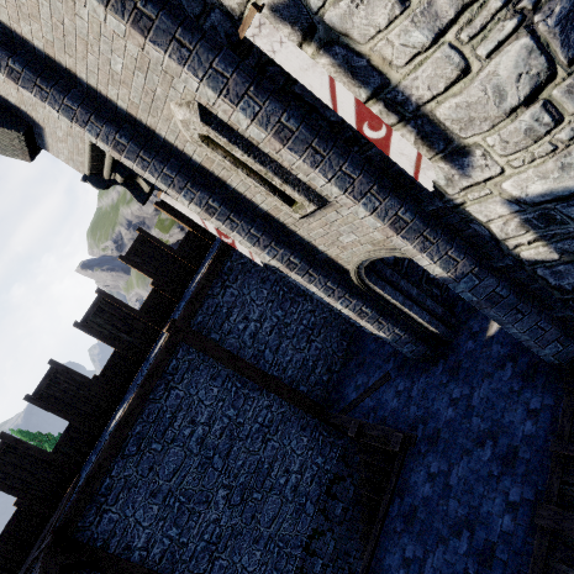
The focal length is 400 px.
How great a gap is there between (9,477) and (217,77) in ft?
31.8

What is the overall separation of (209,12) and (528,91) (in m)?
3.38

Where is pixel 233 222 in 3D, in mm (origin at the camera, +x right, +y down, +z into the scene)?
(-1059, -1237, 7513)

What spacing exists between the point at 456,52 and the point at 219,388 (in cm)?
862

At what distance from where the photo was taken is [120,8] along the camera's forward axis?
4.05 metres

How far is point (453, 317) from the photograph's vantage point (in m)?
9.28

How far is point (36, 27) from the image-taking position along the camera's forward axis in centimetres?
552

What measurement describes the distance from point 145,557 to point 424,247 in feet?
29.6

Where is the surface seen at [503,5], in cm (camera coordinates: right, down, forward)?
(178, -237, 351)

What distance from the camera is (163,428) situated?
9357 mm

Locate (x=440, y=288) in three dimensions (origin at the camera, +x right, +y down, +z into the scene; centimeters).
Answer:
(364, 2, 1010)

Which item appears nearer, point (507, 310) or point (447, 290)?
point (507, 310)

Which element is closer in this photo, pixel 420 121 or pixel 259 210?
pixel 420 121

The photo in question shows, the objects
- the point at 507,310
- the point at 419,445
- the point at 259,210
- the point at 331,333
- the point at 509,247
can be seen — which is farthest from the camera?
the point at 331,333

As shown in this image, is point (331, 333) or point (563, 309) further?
point (331, 333)

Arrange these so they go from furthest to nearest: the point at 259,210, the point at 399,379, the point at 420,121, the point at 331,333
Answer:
the point at 331,333
the point at 399,379
the point at 259,210
the point at 420,121

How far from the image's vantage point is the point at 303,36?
4174 mm

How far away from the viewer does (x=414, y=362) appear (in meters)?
9.75

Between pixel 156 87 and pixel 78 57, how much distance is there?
1405mm

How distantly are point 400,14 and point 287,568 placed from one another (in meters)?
11.9

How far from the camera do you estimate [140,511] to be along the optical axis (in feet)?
29.1

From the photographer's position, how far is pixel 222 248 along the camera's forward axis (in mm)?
10603

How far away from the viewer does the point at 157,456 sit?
9.20 meters
